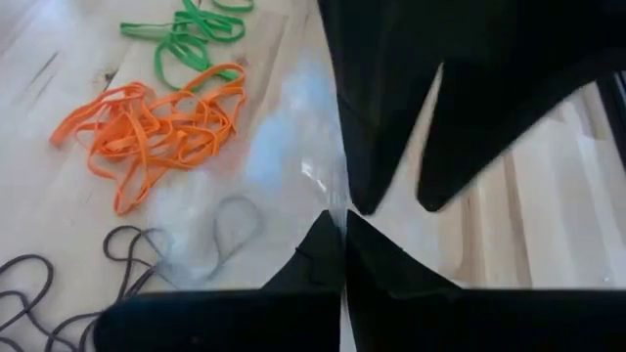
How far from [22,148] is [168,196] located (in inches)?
4.46

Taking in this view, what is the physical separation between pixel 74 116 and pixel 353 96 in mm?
255

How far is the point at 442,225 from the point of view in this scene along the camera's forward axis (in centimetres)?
27.8

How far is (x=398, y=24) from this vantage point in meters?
0.064

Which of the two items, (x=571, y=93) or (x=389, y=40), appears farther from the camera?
(x=571, y=93)

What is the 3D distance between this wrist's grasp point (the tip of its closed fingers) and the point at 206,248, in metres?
0.156

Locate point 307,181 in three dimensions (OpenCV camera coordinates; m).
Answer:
(-0.004, 0.006, 0.271)

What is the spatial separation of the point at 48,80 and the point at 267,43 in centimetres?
19.4

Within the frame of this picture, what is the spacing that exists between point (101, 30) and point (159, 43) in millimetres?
54

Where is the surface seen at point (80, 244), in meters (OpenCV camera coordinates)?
(-0.159, 0.049, 0.217)

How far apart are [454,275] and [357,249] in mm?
219

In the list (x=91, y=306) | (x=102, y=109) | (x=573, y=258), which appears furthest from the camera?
(x=573, y=258)

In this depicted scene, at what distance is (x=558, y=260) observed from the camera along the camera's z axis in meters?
0.285

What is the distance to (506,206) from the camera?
300 millimetres

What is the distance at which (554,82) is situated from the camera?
0.282 ft

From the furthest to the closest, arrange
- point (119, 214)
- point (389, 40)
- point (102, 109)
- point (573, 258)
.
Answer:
point (573, 258) → point (102, 109) → point (119, 214) → point (389, 40)

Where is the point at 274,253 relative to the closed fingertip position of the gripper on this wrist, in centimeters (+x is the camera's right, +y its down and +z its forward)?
(-3.9, 4.1, 13.1)

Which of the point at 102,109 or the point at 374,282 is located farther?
the point at 102,109

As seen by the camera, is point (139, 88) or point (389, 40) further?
point (139, 88)

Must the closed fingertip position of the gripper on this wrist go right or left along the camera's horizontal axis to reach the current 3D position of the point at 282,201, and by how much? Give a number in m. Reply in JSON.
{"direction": "left", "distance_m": 0.035}

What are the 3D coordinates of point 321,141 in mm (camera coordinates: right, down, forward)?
(8, -30, 291)

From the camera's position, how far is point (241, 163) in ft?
0.874

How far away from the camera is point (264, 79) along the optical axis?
30.8cm

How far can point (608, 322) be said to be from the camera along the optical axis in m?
0.037

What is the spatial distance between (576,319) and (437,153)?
0.079 metres

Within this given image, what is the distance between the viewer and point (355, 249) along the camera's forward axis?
0.081m

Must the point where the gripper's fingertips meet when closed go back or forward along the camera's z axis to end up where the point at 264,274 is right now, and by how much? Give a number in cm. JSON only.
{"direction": "forward", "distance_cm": 12.4}
